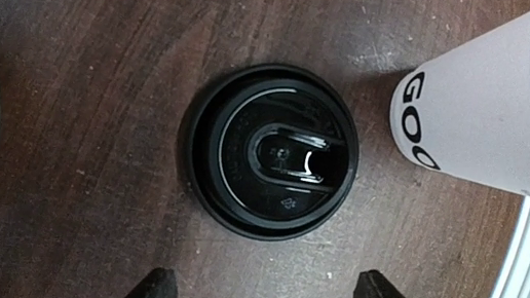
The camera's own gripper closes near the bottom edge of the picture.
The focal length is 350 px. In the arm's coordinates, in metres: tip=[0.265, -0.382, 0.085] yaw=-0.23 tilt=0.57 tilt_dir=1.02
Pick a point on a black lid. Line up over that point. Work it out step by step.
Black lid: pixel (272, 146)
Where the gripper would land: (237, 235)
Offset right in the image: about 0.014 m
Offset up in the image: about 0.043 m
Image right, in the arm's axes = (cos(yaw), sin(yaw)) = (cos(-0.23), sin(-0.23)) = (0.974, -0.228)
Image up, in the arm's axes = (-sin(yaw), cos(yaw)) = (0.228, 0.974)
Move = offset right * image right + offset up * image up = 0.014 * (0.974, -0.228) + 0.043 * (0.228, 0.974) = (0.023, 0.039) m
Target = tip + move = (0.265, -0.382) + (0.023, 0.039) = (0.288, -0.343) m
Distance to move = sqrt(0.023^2 + 0.039^2) = 0.045 m
Lined up already (within 0.02 m)? 0.045 >= 0.02, so no
